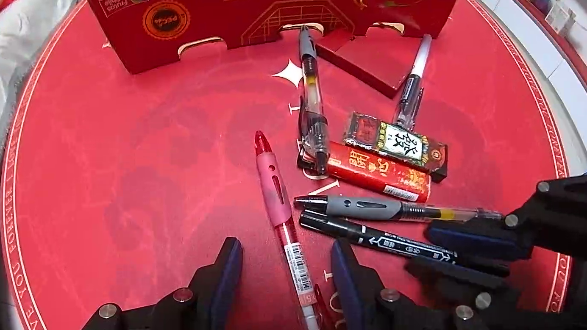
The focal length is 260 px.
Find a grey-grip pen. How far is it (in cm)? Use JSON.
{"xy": [377, 207], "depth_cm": 12.3}
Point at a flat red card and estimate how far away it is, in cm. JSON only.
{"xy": [360, 60], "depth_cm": 16.4}
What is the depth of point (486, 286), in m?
0.075
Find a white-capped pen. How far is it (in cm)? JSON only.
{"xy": [413, 82], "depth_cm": 15.7}
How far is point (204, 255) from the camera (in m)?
0.124
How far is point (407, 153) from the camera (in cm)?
13.5
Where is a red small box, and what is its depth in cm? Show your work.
Location: (377, 173)
Edge pixels: (372, 190), (383, 157)
Span in the image = √((383 - 372)² + (190 - 157)²) = 35 px
Actual span ≈ 1.9 cm
Depth = focal length · actual span / span in the image = 260 · 1.9 / 35 = 14.1 cm
